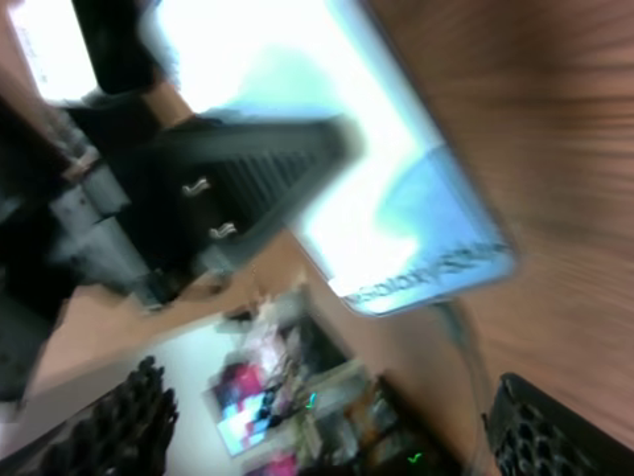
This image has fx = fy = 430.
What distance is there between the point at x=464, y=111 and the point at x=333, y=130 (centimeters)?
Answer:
10 cm.
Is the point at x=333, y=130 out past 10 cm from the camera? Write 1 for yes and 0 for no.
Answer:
1
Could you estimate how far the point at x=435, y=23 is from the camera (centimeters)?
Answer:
22 cm.
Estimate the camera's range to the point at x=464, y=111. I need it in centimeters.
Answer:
22 cm.
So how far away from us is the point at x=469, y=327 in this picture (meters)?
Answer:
0.30 m.
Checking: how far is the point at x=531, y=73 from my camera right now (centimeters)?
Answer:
17 cm.
